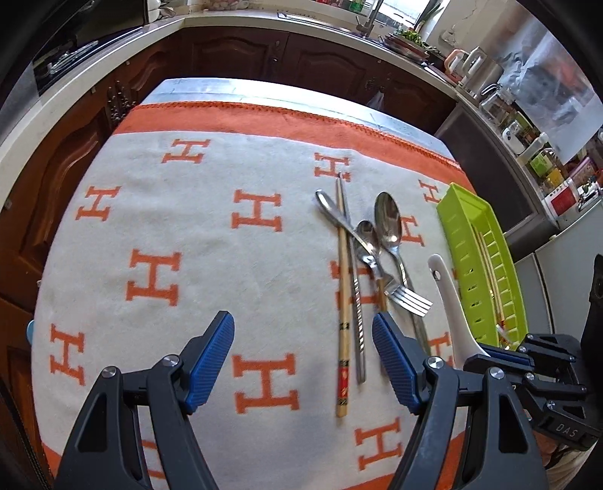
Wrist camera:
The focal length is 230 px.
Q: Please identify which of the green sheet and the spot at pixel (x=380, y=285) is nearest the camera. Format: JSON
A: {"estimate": null}
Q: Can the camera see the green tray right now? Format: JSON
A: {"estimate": true}
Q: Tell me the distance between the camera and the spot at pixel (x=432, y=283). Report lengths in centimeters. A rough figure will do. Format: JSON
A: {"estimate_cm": 23}
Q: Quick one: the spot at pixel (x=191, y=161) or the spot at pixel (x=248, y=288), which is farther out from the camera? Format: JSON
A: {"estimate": "spot at pixel (x=191, y=161)"}
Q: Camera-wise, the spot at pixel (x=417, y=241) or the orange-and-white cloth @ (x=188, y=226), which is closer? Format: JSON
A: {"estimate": "orange-and-white cloth @ (x=188, y=226)"}
